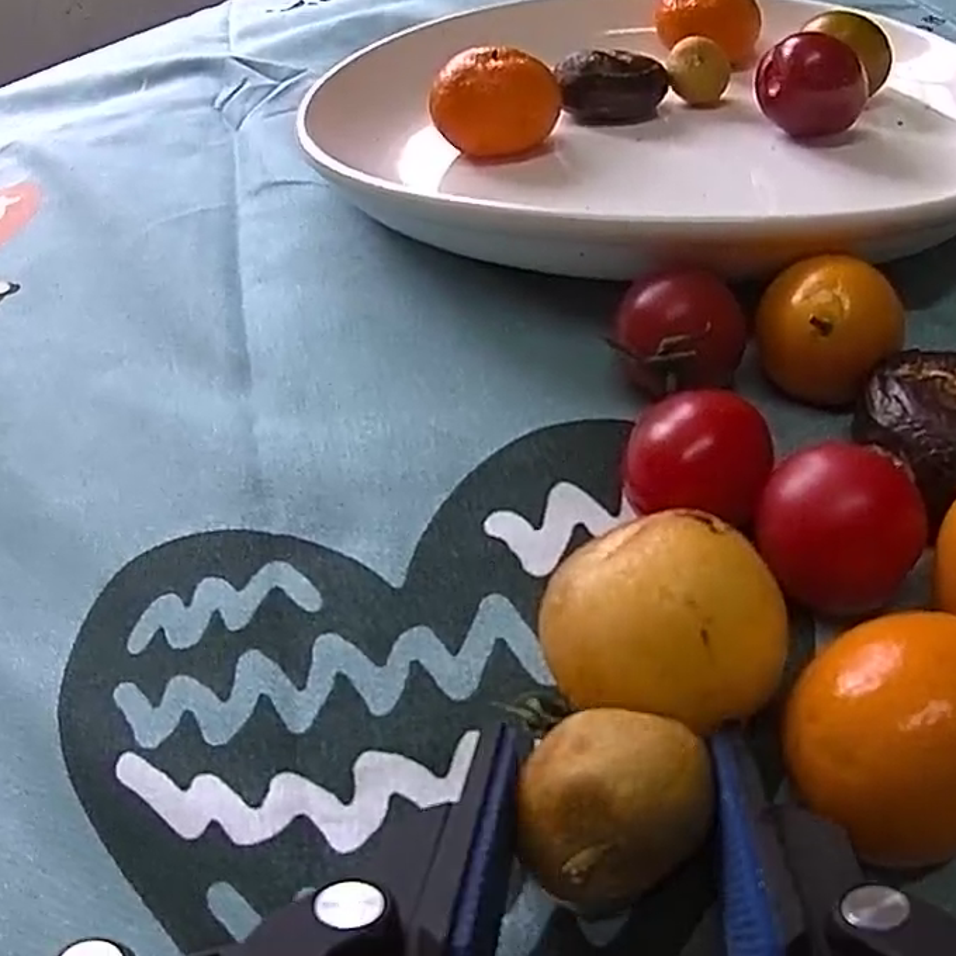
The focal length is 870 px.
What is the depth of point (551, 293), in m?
0.225
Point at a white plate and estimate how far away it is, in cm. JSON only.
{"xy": [689, 186], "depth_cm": 25.6}
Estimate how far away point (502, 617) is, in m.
0.156
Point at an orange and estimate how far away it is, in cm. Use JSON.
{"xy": [915, 726], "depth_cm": 10.8}
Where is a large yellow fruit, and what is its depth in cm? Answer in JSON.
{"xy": [665, 617], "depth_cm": 12.0}
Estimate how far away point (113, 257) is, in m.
0.248
